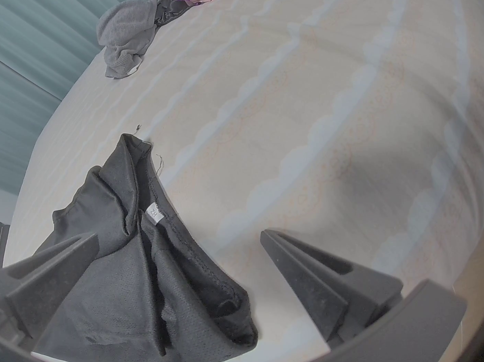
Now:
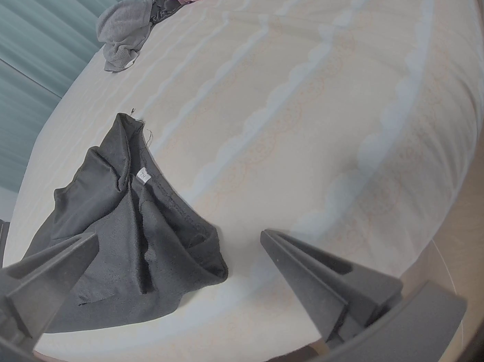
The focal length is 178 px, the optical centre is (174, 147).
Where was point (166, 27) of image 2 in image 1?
[173, 30]
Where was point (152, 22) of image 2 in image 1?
[157, 25]
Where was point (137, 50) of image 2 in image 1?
[141, 55]
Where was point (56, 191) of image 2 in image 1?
[54, 213]
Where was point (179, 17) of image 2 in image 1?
[187, 19]
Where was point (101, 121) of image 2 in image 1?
[102, 134]
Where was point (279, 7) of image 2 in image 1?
[307, 15]
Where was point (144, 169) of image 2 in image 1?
[154, 205]
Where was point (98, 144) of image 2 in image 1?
[100, 164]
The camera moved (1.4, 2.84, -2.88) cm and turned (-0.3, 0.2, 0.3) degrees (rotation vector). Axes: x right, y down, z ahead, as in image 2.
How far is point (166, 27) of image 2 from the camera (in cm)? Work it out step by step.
Match in image 1: (173, 30)
Lens distortion: too large to triangulate
Estimated depth: about 36.9 cm
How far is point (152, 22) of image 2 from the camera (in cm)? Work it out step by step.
Match in image 1: (157, 25)
Lens distortion: too large to triangulate
Estimated depth: about 44.4 cm
